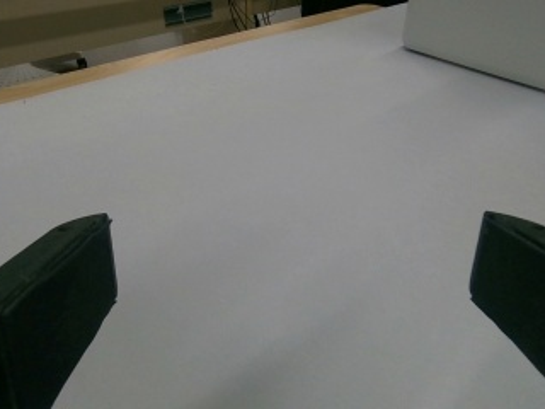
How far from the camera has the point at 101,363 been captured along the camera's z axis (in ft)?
0.473

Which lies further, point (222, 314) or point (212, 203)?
point (212, 203)

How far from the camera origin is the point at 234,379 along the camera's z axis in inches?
5.61

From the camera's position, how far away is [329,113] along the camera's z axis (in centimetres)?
31.4

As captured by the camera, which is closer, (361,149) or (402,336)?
(402,336)

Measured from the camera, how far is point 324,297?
17.3 centimetres

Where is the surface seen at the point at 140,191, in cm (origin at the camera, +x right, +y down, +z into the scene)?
(-8.3, -0.8, 22.8)

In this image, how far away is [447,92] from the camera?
0.348 metres

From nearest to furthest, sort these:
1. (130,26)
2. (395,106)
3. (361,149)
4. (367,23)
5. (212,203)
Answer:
1. (212,203)
2. (361,149)
3. (395,106)
4. (367,23)
5. (130,26)

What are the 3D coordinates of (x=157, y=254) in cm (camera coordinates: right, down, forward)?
(-6.0, 2.6, 18.9)

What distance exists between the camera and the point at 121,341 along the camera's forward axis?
15.2 centimetres

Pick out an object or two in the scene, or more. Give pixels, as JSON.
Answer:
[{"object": "green strip", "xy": [184, 12]}]

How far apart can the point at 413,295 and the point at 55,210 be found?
0.202 metres

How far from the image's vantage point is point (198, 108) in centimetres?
31.4

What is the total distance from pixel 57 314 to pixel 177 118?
25.5cm

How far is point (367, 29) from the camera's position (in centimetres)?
49.4

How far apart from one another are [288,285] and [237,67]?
281 millimetres

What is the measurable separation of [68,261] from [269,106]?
0.271 m
